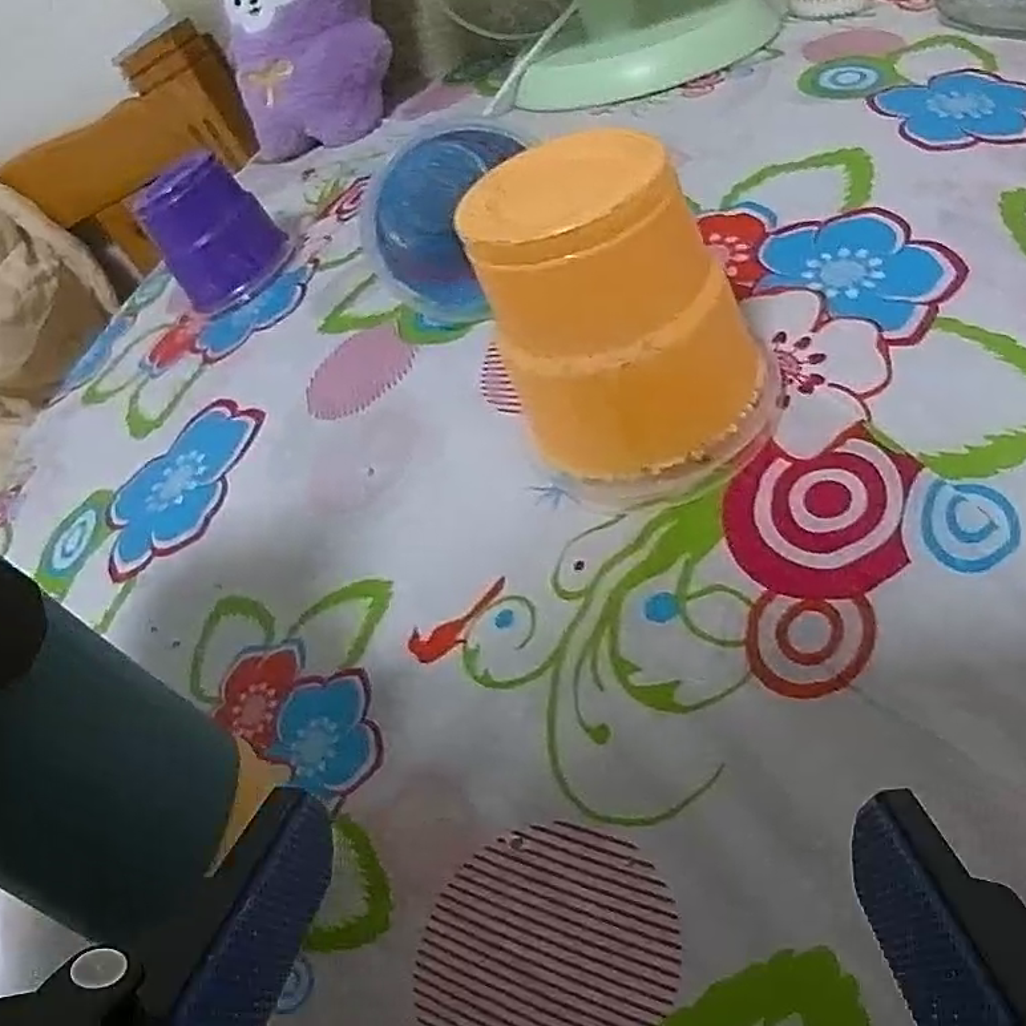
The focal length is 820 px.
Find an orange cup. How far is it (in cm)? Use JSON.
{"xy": [618, 314], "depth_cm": 17.7}
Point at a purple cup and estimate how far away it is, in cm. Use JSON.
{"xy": [207, 227], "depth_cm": 36.2}
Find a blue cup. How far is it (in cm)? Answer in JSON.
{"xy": [431, 206], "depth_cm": 28.1}
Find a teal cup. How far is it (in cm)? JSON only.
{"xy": [24, 739], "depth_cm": 11.2}
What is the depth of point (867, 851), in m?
0.108
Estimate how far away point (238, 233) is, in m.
0.374
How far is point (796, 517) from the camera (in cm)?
19.7
